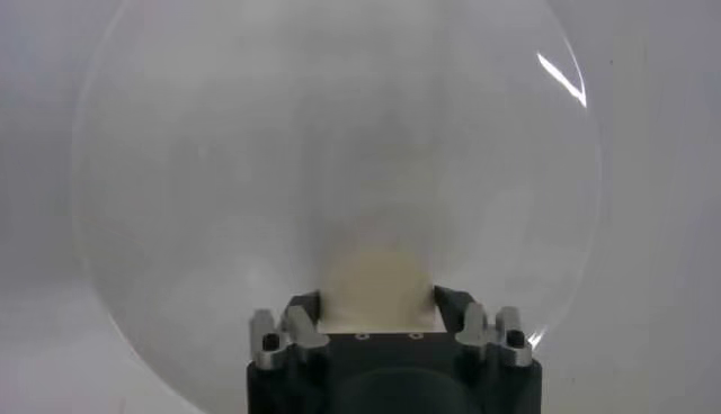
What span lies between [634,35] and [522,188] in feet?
0.497

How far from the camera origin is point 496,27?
0.231m

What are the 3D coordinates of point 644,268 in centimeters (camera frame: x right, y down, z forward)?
(23.1, 4.5, 30.2)

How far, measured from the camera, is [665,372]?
0.323 metres

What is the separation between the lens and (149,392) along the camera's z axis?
21.2cm

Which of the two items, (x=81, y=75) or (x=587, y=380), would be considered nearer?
(x=81, y=75)

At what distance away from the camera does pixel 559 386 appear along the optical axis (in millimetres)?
287

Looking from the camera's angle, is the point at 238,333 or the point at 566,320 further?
the point at 566,320

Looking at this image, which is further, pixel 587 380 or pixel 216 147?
pixel 587 380

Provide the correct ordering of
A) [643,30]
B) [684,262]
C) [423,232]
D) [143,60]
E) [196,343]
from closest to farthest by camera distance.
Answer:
1. [143,60]
2. [196,343]
3. [423,232]
4. [643,30]
5. [684,262]

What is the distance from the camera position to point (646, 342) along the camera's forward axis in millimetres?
312

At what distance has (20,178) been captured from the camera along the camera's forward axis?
18.9 cm

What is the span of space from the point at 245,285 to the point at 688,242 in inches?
14.22

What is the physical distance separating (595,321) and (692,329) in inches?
4.54

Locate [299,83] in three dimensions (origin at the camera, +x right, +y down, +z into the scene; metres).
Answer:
(-0.037, -0.075, 0.214)

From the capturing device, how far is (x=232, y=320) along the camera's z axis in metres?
0.215

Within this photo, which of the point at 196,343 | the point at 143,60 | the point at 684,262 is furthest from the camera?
the point at 684,262

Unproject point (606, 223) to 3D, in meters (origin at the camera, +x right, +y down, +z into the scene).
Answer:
(0.188, 0.007, 0.284)

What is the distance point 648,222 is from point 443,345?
248 mm

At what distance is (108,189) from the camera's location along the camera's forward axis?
0.614ft

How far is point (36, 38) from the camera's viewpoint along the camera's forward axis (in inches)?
7.29

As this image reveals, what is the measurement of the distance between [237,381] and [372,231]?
12.0cm

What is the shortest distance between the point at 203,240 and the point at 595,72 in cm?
29.3
